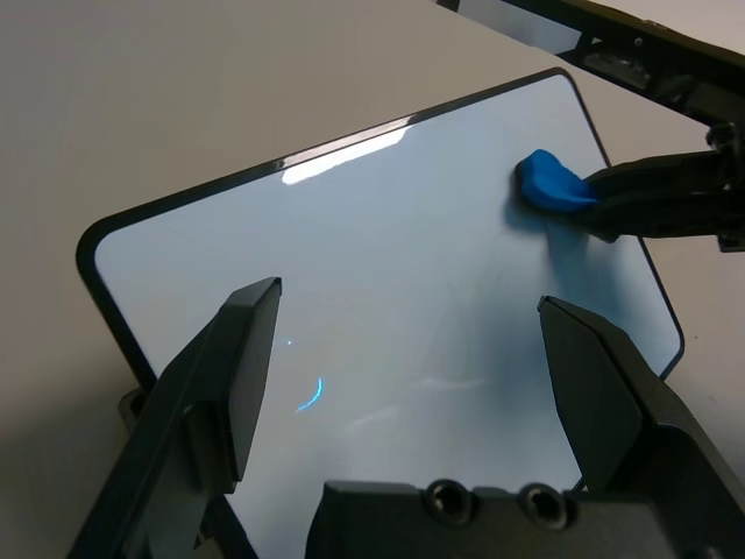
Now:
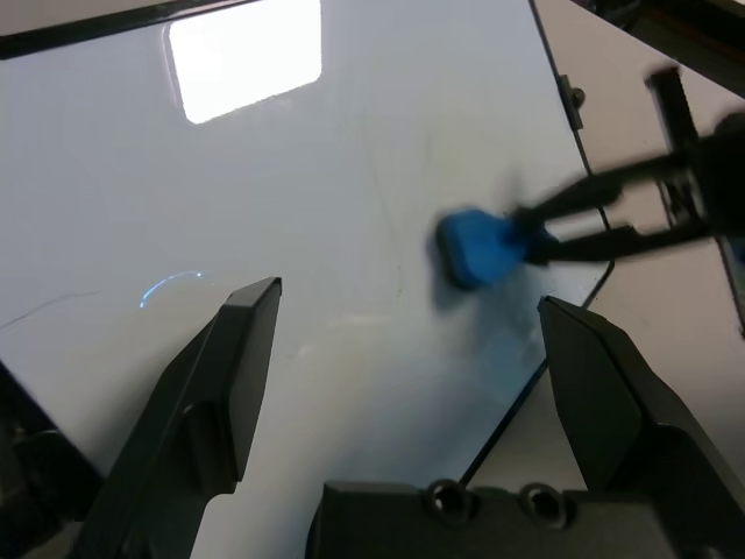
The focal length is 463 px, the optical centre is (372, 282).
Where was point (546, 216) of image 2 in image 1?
moved
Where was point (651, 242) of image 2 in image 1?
moved
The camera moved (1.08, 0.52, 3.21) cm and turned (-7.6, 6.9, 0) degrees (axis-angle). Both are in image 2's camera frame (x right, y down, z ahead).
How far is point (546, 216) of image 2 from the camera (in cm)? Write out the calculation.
In image 1: it moved, so can't triangulate
Depth by eye ≈ 21.6 cm
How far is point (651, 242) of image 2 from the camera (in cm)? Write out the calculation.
In image 1: it moved, so can't triangulate
Depth by eye ≈ 19.0 cm
